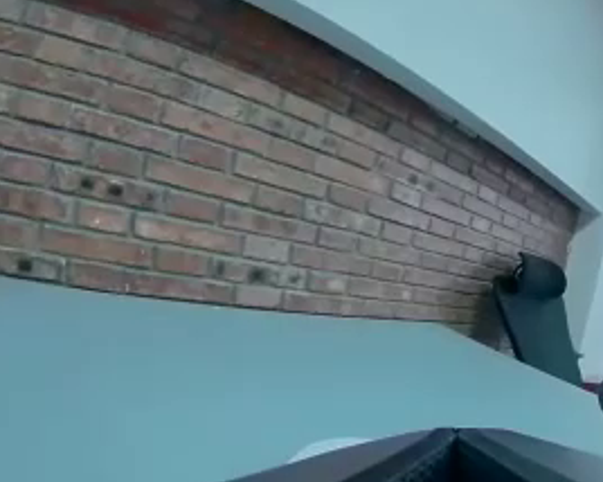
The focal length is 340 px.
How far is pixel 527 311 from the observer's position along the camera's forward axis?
1.03m

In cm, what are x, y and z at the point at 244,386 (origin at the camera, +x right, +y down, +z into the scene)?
(-8.9, 20.0, 48.1)

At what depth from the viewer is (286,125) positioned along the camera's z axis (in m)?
0.84

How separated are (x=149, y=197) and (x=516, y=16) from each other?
1202mm

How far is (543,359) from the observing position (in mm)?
937

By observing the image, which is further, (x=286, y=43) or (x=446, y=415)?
(x=286, y=43)

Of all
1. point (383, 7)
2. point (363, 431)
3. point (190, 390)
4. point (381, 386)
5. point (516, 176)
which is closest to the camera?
point (363, 431)

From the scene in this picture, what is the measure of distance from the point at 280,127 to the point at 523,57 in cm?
84.6

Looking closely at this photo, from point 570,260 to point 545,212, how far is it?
37.7 cm

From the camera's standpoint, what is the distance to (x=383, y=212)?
0.97 meters

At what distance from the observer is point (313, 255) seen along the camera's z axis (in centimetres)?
91.1

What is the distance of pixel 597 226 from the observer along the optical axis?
1261 mm

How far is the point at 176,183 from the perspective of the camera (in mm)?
778

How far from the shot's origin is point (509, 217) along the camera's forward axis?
117.3 cm

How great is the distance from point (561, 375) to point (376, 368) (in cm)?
88.4

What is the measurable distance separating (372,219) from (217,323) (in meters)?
0.49

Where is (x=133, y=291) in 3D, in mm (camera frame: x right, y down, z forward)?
(-368, 103, 770)

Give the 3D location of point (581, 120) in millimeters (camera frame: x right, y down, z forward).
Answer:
(1142, -567, 1080)

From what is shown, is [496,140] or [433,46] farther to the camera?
[496,140]

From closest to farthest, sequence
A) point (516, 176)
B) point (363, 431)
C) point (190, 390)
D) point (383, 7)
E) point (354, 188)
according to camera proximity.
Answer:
point (363, 431)
point (190, 390)
point (383, 7)
point (354, 188)
point (516, 176)

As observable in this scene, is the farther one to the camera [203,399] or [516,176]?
[516,176]

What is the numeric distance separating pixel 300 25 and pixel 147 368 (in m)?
0.74

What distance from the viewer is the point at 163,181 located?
768 mm
